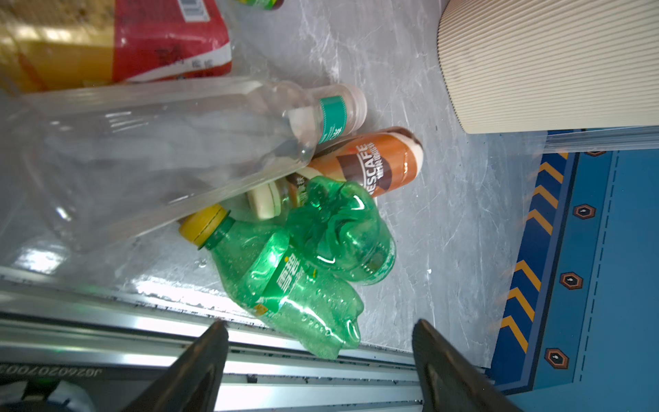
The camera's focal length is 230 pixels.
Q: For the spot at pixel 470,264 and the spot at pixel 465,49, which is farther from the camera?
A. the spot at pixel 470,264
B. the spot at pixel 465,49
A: A. the spot at pixel 470,264
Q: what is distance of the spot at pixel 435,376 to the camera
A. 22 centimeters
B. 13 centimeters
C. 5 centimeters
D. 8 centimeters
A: D. 8 centimeters
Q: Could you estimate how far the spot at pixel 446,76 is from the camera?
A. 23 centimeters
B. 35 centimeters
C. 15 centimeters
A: B. 35 centimeters
